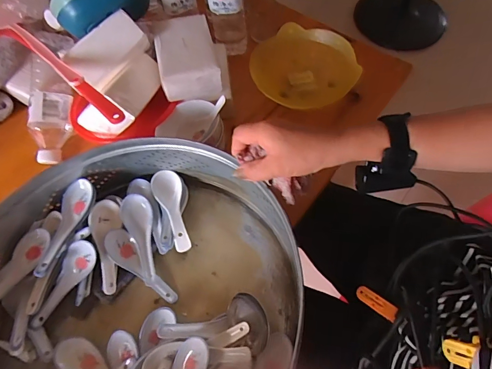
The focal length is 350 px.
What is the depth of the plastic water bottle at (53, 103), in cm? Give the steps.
Edge pixels: (42, 58), (40, 164)
Physical span across the view ≈ 16.9 cm
Span in the image = √((42 - 40)² + (164 - 58)²) = 106 px
Distance = focal length × physical span / span in the image = 350 × 16.9 / 106 = 55.8 cm
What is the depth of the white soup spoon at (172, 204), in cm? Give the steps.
Edge pixels: (159, 171), (191, 248)
Physical span across the view ≈ 11.6 cm
Span in the image = √((191 - 159)² + (248 - 171)²) = 83 px
Distance = focal length × physical span / span in the image = 350 × 11.6 / 83 = 48.9 cm
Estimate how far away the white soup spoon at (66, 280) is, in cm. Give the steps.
Edge pixels: (85, 240), (40, 326)
Physical span across the view ≈ 12.5 cm
Span in the image = √((85 - 40)² + (326 - 240)²) = 97 px
Distance = focal length × physical span / span in the image = 350 × 12.5 / 97 = 45.1 cm
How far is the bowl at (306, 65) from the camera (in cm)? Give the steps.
Edge pixels: (248, 67), (361, 67)
Physical span across the view ≈ 19.9 cm
Span in the image = 361 - 248 = 113 px
Distance = focal length × physical span / span in the image = 350 × 19.9 / 113 = 61.6 cm
